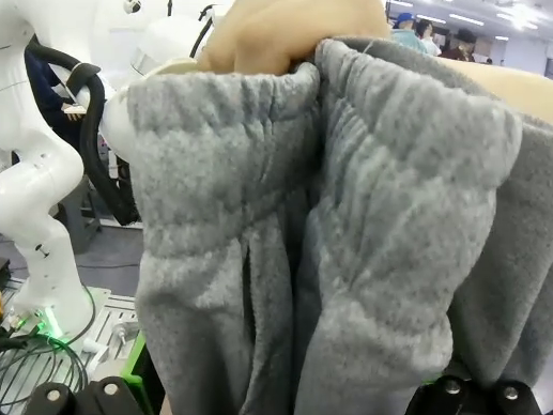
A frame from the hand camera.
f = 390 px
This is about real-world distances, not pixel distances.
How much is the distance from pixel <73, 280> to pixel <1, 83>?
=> 423 millimetres.
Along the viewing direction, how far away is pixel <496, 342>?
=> 81 millimetres.
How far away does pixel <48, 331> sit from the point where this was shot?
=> 701 millimetres.
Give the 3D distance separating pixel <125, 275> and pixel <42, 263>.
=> 1590 millimetres.
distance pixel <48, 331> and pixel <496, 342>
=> 855 millimetres.
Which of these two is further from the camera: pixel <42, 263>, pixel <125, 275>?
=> Pixel <125, 275>.
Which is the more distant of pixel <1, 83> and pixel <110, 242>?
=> Pixel <110, 242>.
